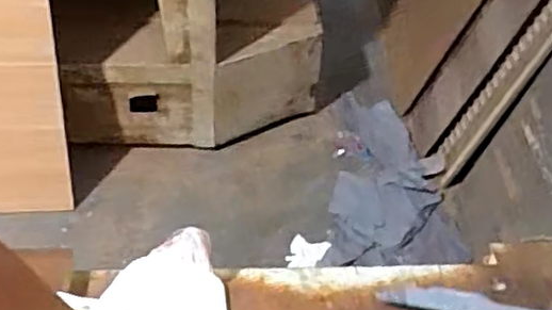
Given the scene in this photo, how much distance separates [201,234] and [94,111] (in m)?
1.319

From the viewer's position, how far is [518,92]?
1.762 meters

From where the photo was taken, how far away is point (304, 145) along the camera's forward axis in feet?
6.864

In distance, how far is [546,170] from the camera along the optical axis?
4.862 feet

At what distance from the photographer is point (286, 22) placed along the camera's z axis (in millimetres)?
1977

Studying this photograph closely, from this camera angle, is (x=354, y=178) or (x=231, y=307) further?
(x=354, y=178)

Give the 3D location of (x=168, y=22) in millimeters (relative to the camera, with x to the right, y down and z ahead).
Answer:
(-279, -345, 1789)

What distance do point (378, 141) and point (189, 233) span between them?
1471 mm

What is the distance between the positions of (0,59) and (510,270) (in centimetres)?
131.6

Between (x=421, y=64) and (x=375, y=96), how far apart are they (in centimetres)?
18.9

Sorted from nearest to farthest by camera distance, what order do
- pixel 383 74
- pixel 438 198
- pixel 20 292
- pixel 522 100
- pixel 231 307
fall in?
pixel 20 292 → pixel 231 307 → pixel 522 100 → pixel 438 198 → pixel 383 74

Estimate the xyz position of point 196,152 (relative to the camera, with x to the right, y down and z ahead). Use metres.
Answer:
(-0.234, -0.007, 2.036)

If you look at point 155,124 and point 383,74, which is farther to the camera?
point 383,74

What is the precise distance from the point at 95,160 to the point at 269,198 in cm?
56.9

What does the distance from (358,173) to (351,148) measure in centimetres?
11.4

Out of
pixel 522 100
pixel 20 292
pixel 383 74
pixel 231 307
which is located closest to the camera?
pixel 20 292

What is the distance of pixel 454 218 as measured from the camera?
1.831m

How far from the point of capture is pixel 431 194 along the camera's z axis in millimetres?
1942

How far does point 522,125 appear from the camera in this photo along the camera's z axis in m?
1.716

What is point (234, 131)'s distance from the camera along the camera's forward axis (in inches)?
80.43

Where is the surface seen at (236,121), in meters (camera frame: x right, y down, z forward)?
(-0.117, -0.097, 2.015)

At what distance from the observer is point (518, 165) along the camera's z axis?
1720 millimetres

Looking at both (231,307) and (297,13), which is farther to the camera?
(297,13)
